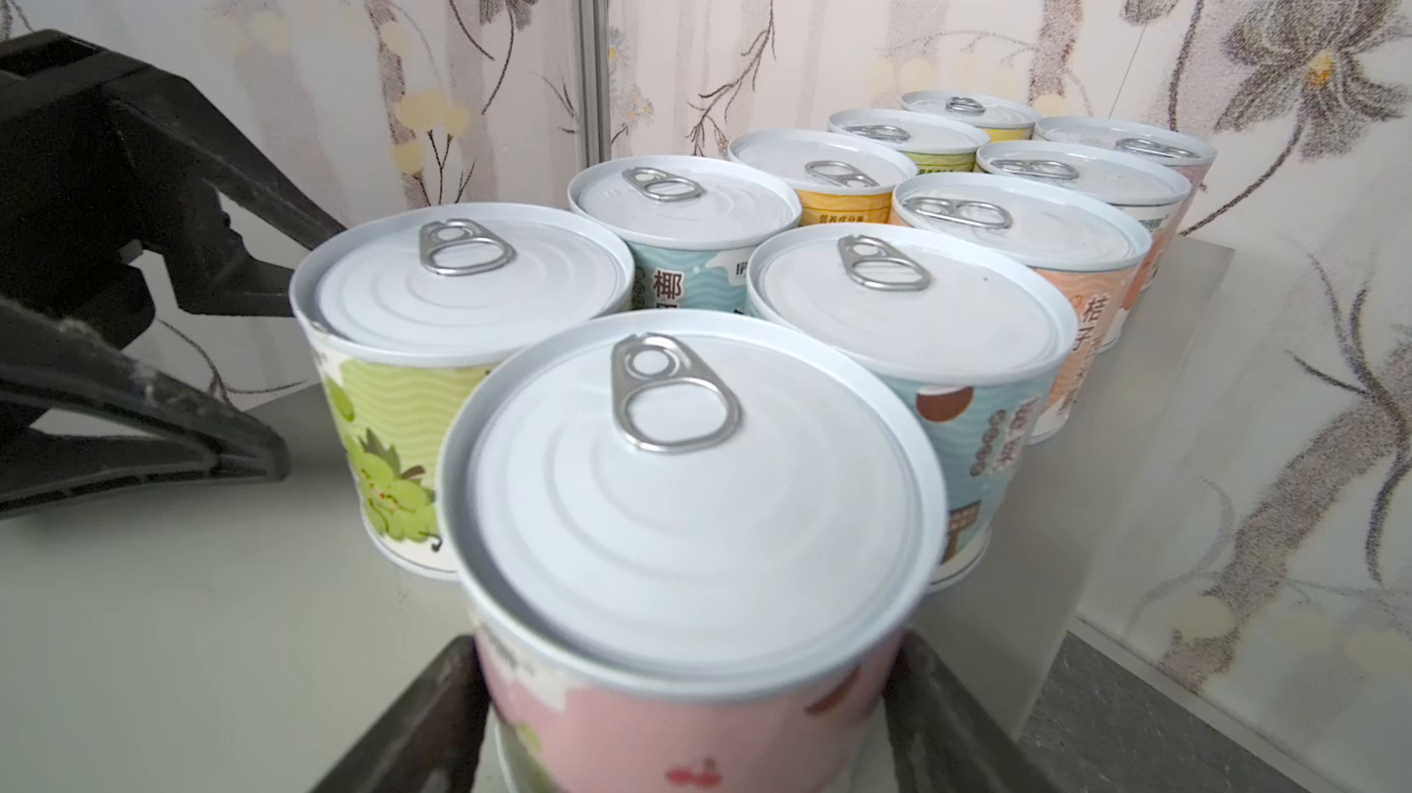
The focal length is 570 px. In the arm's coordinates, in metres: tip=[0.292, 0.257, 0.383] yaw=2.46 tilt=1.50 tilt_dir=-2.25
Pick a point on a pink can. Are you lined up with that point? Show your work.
Pink can: pixel (684, 490)
Going straight down, the gripper lands at: (676, 670)
Error right in the image: about 0.000 m
Error up in the image: about 0.004 m
Image right, in the arm's axes = (cos(yaw), sin(yaw)) = (cos(2.46), sin(2.46)) = (-0.777, 0.630)
Image up, in the arm's axes = (-sin(yaw), cos(yaw)) = (-0.630, -0.777)
Move = error right * image right + error up * image up = 0.000 * (-0.777, 0.630) + 0.004 * (-0.630, -0.777) = (-0.003, -0.003) m
New position = tip + move = (0.292, 0.257) + (-0.003, -0.003) = (0.289, 0.254) m
Distance to move = sqrt((-0.003)^2 + (-0.003)^2) = 0.004 m
Lined up (within 0.02 m)? 0.004 < 0.02, so yes
